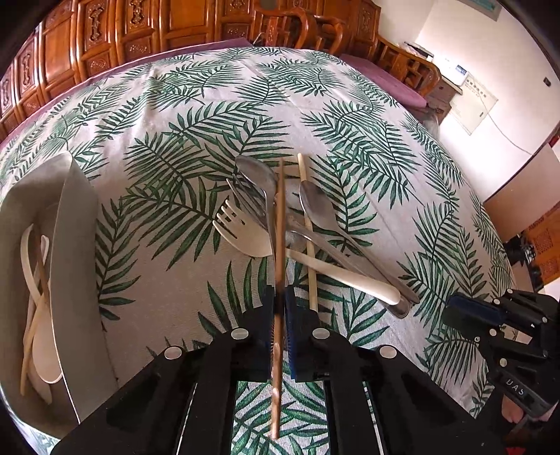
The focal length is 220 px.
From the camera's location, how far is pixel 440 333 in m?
0.15

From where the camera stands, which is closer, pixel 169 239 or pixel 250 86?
pixel 169 239

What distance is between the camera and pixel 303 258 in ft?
0.49

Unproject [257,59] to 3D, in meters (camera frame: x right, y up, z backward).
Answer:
(-0.045, 0.367, -0.328)

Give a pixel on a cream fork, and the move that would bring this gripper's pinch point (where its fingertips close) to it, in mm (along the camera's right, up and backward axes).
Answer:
[245, 235], offset (-24, 37, -22)

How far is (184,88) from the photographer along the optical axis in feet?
0.79

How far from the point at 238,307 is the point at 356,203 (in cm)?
13.7

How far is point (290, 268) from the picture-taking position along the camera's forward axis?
0.493ft

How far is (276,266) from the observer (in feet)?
0.44

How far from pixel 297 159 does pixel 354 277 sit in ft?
0.41

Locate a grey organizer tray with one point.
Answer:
(75, 245)

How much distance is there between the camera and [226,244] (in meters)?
0.15

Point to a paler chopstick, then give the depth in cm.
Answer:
(308, 242), 16.1 cm

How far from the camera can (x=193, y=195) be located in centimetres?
16.2

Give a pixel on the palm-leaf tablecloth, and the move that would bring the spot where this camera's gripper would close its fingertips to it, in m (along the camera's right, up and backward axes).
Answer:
(182, 116), offset (-0.116, 0.180, -0.077)

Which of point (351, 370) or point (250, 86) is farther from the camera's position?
point (250, 86)

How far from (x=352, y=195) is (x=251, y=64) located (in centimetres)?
33.5

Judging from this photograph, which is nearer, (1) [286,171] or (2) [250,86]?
(1) [286,171]

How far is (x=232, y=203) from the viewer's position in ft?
0.53

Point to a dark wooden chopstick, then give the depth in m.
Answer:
(279, 224), 0.148 m

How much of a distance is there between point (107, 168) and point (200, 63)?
11.78 inches

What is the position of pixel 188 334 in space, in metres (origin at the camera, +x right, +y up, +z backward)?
(-0.058, -0.061, -0.118)
